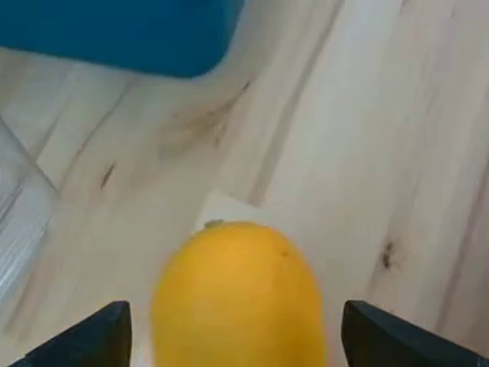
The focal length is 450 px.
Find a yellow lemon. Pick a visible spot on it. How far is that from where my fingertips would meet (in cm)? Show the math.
Where the fingertips would meet: pixel (237, 324), depth ≈ 11.0 cm
Yellow lemon: pixel (239, 345), depth ≈ 11.4 cm
Ahead = object depth − fingertip depth = 11.4 − 11.0 = 0.4 cm
Right of the fingertips ≈ 0.1 cm
Down from the fingertips ≈ 0.6 cm
Distance = √(ahead² + right² + down²) = √(0.4² + 0.1² + 0.6²) = 0.7 cm
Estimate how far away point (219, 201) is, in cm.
17.8
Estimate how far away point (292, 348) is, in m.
0.115
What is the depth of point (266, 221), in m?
0.173
